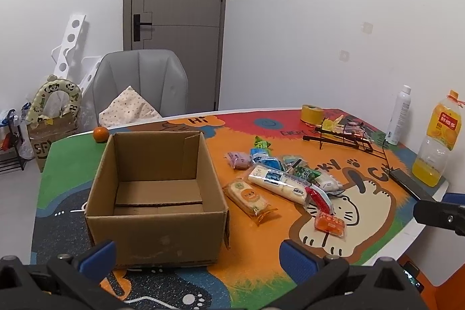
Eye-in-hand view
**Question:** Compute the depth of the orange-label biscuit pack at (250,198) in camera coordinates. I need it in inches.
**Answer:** 15.9 in.

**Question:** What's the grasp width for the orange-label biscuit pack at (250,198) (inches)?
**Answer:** 1.5 in.

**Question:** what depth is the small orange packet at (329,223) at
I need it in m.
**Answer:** 0.361 m.

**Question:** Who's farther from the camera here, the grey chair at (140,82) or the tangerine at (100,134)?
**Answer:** The grey chair.

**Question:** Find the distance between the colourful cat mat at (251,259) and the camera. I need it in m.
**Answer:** 0.330 m.

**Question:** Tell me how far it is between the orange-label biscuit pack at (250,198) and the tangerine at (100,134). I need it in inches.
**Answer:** 15.9 in.

